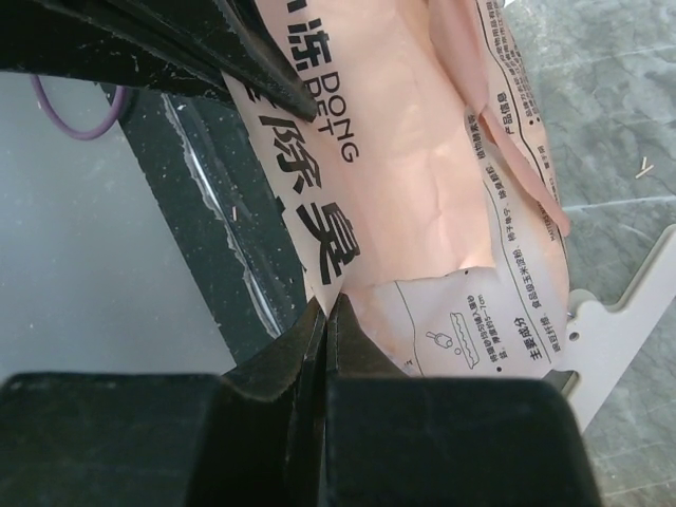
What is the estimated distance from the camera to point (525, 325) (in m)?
0.170

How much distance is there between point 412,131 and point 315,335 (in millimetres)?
85

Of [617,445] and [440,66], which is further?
[617,445]

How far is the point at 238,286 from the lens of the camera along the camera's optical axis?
0.326 meters

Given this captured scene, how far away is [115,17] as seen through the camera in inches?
3.16

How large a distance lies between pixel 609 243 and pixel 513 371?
11.0cm

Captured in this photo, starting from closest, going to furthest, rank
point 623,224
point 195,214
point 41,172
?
point 623,224, point 195,214, point 41,172

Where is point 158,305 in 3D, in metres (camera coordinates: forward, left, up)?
(0.364, 0.164, -0.048)

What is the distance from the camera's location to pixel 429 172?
152 mm

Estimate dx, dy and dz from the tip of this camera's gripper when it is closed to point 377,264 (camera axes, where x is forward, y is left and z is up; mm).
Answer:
(1, -17, 14)

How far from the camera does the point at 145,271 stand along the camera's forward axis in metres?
0.363

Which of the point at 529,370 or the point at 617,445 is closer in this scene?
the point at 529,370

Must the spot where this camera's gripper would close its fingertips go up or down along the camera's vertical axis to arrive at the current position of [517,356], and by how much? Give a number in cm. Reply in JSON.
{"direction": "down", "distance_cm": 2.5}

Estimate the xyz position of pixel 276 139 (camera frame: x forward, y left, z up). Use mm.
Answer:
(116, 19, 31)

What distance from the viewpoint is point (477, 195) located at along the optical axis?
15.5 centimetres

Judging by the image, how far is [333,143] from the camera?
14.2cm

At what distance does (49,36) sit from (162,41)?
0.021m

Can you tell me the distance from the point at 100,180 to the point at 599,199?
1.265 ft

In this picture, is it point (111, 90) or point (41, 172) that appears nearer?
point (111, 90)

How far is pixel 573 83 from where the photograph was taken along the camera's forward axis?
22.3 cm

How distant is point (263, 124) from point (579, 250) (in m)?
0.200

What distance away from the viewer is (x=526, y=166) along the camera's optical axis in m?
0.153

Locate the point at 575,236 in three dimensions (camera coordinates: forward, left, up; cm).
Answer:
(23.4, -13.0, 0.9)

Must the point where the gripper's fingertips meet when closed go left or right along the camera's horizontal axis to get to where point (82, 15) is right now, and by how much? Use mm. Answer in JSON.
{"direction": "left", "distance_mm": 43}

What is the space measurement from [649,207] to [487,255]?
0.407ft

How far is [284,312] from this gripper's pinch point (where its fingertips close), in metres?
0.173

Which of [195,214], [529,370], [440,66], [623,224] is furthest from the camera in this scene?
[195,214]
